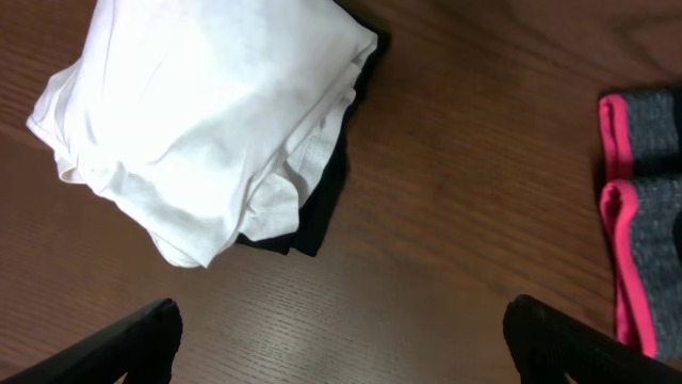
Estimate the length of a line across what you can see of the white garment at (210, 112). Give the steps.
True size ≈ 17.7 cm
Opposite edges: (83, 53), (324, 166)
Size in the image = √((324 − 83)² + (166 − 53)²) = 266 px
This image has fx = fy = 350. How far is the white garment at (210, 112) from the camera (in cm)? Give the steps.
Depth = focal length × true size ÷ size in the image = 350 × 17.7 ÷ 266 = 23.3 cm
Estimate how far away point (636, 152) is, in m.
0.28
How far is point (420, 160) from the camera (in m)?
0.30
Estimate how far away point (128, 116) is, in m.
0.22
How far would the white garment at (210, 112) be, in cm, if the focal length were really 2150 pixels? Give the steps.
Depth = focal length × true size ÷ size in the image = 2150 × 17.7 ÷ 266 = 143.1 cm
